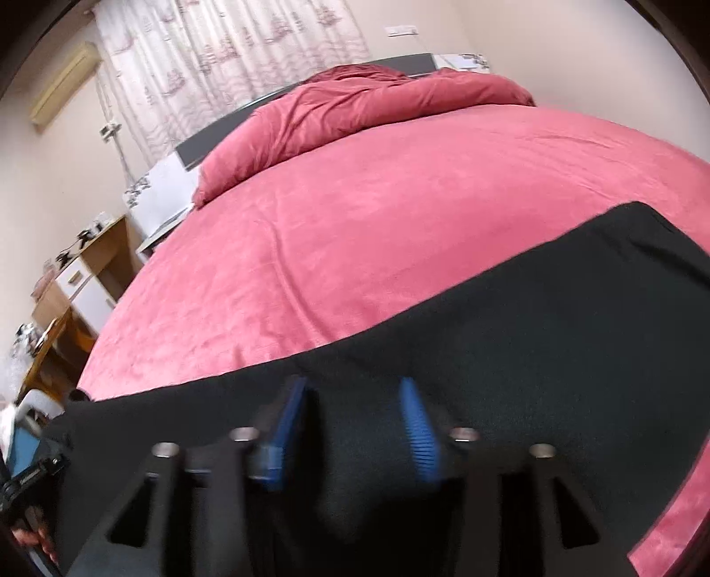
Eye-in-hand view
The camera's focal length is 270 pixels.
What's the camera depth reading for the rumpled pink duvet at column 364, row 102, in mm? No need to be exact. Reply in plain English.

Around 837 millimetres.

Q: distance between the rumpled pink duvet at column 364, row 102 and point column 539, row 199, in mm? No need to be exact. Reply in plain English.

I get 956 millimetres.

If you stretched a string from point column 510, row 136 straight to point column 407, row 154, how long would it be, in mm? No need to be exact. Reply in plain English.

Around 219 millimetres, point to point.

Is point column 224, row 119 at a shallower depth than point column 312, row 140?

No.

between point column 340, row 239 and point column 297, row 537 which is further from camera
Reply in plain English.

Point column 340, row 239 is further away.

